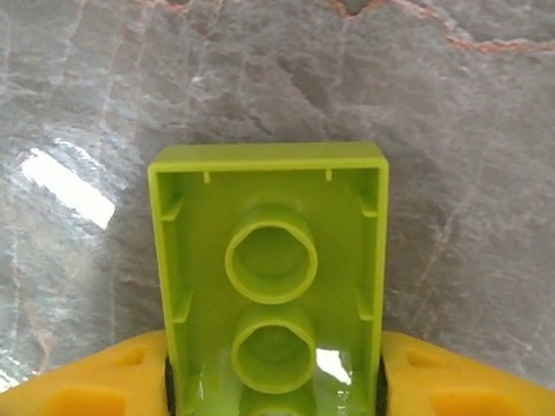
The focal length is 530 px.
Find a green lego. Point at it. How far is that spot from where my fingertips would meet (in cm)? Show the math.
Where the fingertips would meet: at (283, 357), depth: about 9.3 cm
Green lego: at (270, 230), depth: about 7.8 cm
Forward = object depth - fingertip depth = 7.8 - 9.3 = -1.5 cm
Right of the fingertips: about -0.2 cm
Down from the fingertips: about -2.5 cm
Distance = sqrt(forward^2 + right^2 + down^2) = sqrt((-1.5)^2 + (-0.2)^2 + (-2.5)^2) = 2.9 cm
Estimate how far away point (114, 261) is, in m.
0.089
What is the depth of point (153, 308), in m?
0.091
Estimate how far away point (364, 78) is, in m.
0.079
